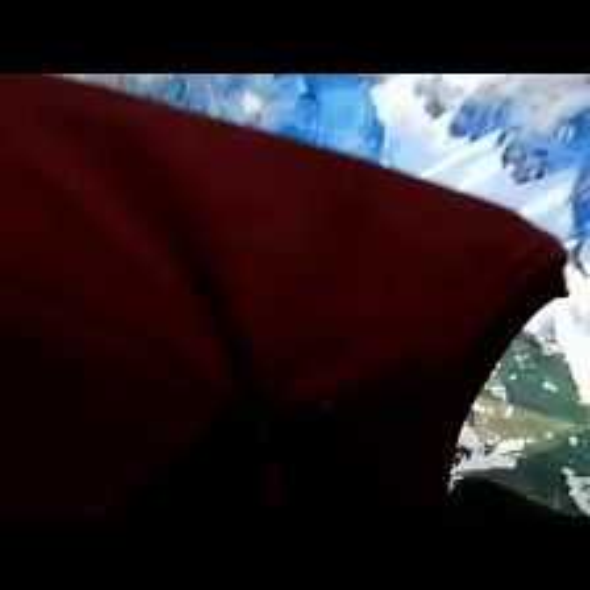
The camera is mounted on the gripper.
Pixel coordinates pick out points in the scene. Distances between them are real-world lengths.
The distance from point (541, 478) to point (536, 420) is 2.9 centimeters.
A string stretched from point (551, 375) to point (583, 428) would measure 2.8 centimeters.
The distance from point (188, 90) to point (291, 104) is 4.7 centimeters.
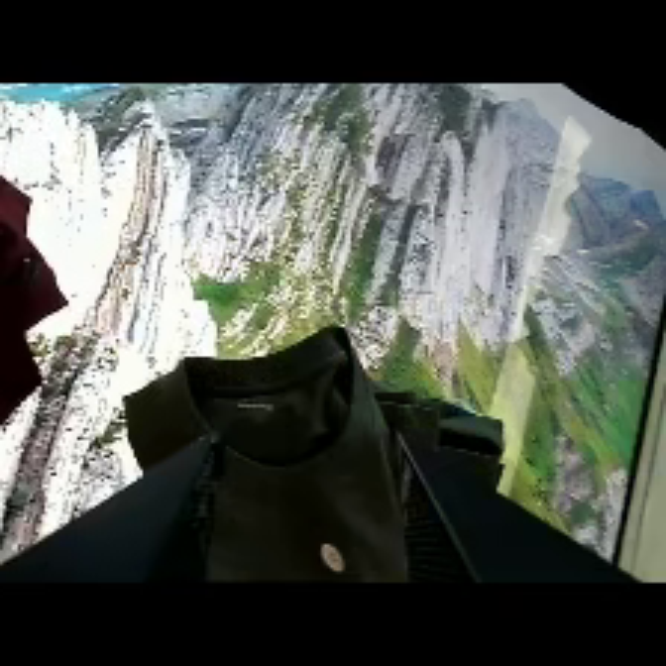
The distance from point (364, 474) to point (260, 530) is 9.5 centimeters.
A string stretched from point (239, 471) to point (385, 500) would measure 12.0 centimeters.
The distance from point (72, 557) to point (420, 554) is 7.3 centimeters.
